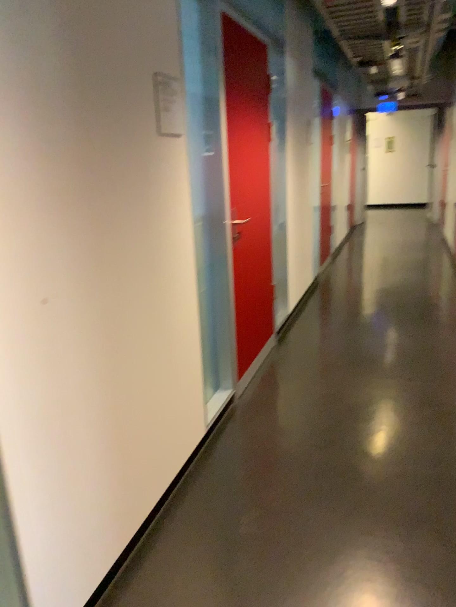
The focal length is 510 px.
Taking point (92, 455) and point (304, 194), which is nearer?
point (92, 455)

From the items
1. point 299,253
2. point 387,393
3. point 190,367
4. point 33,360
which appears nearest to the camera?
point 33,360

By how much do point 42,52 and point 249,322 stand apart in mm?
2150

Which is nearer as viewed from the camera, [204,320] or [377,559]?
[377,559]

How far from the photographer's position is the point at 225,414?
282 cm

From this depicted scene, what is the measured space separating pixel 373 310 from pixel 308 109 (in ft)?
6.18

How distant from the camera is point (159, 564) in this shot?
5.92 feet

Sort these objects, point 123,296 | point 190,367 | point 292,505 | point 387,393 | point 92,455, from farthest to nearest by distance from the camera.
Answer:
point 387,393
point 190,367
point 292,505
point 123,296
point 92,455

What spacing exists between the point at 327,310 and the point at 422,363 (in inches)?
52.7

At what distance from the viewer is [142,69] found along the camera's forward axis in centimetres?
173

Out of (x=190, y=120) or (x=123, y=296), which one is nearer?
(x=123, y=296)

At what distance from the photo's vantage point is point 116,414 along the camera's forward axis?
168 centimetres

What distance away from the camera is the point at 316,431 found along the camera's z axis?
262 cm

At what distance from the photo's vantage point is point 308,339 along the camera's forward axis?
13.1 feet

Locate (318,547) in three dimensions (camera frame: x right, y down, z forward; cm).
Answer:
(33, 91, 184)

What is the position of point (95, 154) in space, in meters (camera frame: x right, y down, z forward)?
(-0.39, -0.42, 1.49)

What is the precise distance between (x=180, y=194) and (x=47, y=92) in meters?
0.85

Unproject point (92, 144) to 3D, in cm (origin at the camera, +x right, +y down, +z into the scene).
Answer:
(-39, -45, 148)

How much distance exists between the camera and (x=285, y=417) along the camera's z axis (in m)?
2.78

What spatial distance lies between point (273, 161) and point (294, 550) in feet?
8.52

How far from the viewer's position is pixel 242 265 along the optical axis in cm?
300

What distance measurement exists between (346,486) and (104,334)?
50.4 inches

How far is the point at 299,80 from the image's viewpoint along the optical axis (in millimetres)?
4082
